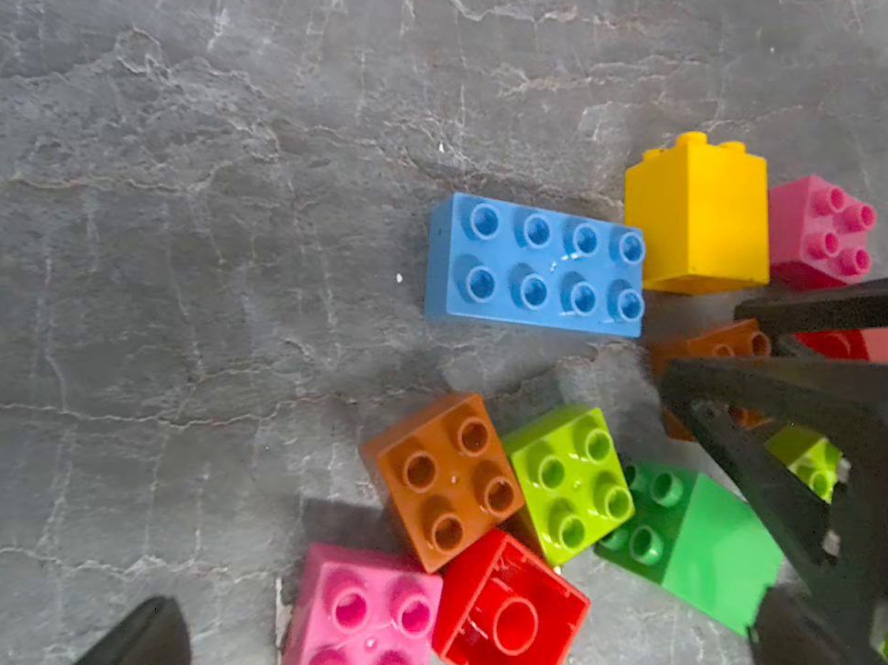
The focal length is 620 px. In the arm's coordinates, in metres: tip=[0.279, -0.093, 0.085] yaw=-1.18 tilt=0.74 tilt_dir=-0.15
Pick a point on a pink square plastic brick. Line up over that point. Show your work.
Pink square plastic brick: at (368, 600)
Spot straight below the gripper: (341, 523)
Gap right in the picture ~ 0.000 m
Gap up in the picture ~ -0.012 m
Picture right, in the arm's axes = (cos(yaw), sin(yaw)) = (cos(-1.18), sin(-1.18)) = (0.381, -0.925)
Picture up, in the arm's axes = (-sin(yaw), cos(yaw)) = (0.925, 0.381)
Move = gap right * picture right + gap up * picture up = 0.000 * (0.381, -0.925) + (-0.012) * (0.925, 0.381) = (-0.011, -0.005) m
Goal = tip + move = (0.279, -0.093) + (-0.011, -0.005) = (0.268, -0.098) m
Distance to move = sqrt((-0.011)**2 + (-0.005)**2) = 0.012 m
Lined up before moving (within 0.02 m)? 0.012 < 0.02, so yes
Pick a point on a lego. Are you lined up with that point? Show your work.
Lego: at (528, 266)
Spot straight below the gripper: (341, 523)
Gap right in the picture ~ 0.046 m
Gap up in the picture ~ 0.064 m
Picture right, in the arm's axes = (cos(yaw), sin(yaw)) = (cos(-1.18), sin(-1.18)) = (0.381, -0.925)
Picture up, in the arm's axes = (-sin(yaw), cos(yaw)) = (0.925, 0.381)
Move = gap right * picture right + gap up * picture up = 0.046 * (0.381, -0.925) + 0.064 * (0.925, 0.381) = (0.077, -0.018) m
Goal = tip + move = (0.279, -0.093) + (0.077, -0.018) = (0.356, -0.111) m
Distance to move = sqrt(0.077**2 + (-0.018)**2) = 0.079 m
Lined up (within 0.02 m)? 0.079 >= 0.02, so no
